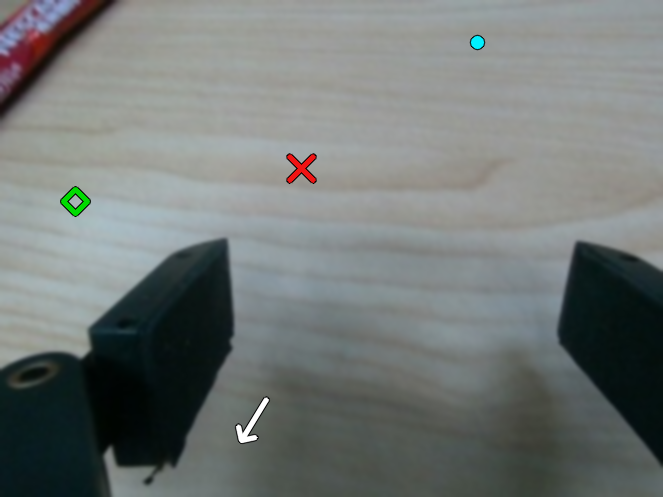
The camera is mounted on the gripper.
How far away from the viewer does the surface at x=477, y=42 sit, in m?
approximately 0.171 meters

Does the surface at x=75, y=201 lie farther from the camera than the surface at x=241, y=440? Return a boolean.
true

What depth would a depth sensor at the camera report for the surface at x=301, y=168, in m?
approximately 0.148 meters

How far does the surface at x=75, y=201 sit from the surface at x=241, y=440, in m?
approximately 0.096 meters

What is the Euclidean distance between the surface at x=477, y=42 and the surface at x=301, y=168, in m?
approximately 0.088 meters

